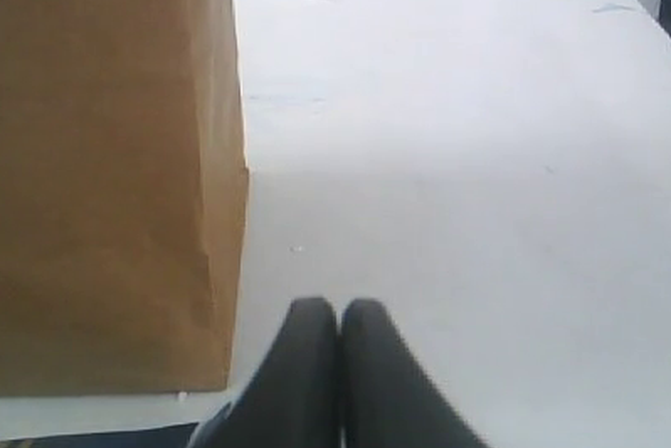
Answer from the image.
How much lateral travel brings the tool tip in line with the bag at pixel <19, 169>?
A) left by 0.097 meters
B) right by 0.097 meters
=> A
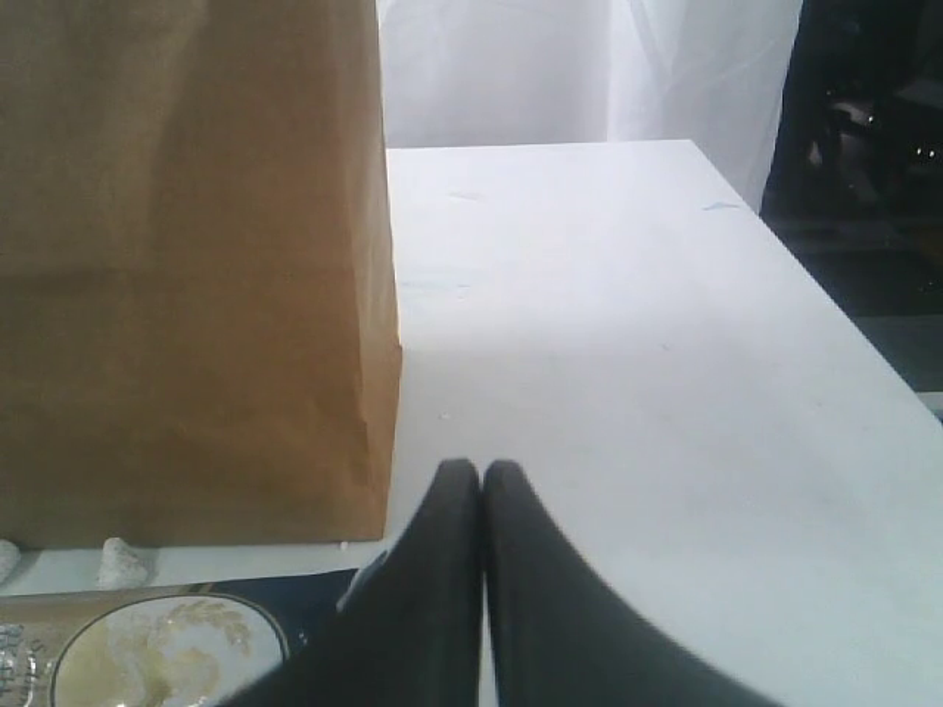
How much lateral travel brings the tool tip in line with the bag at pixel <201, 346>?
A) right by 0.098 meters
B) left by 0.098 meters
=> B
